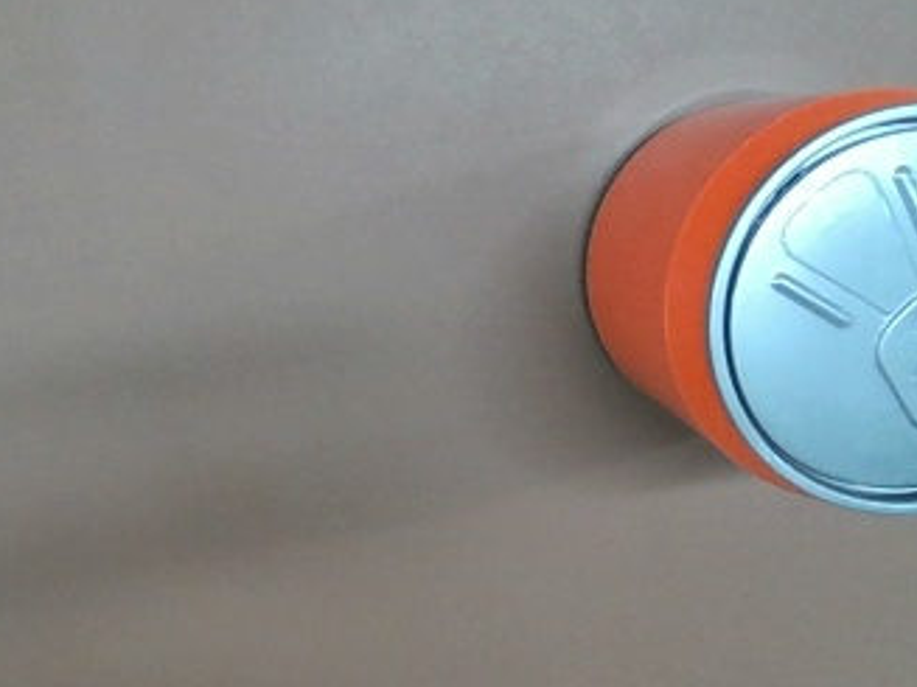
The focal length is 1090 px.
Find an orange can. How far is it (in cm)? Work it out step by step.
Location: (865, 287)
Endpoints: (795, 490), (914, 89)
Span in pixels = sqrt((914 - 795)^2 + (490 - 89)^2) = 418 px
Actual span: about 16.2 cm
Distance = focal length * actual span / span in pixels = 1090 * 16.2 / 418 = 42.2 cm
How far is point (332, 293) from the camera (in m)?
0.63
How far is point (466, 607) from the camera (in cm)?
66.9
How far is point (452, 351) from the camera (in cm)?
63.7
